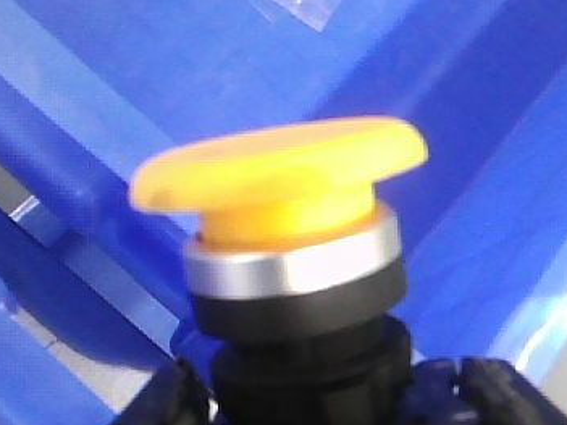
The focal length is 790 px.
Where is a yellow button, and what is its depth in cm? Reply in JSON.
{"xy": [283, 186], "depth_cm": 10.0}
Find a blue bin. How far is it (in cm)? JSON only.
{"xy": [556, 29], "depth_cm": 45.4}
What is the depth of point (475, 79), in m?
0.43
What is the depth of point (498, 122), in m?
0.42
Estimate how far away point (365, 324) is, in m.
0.11
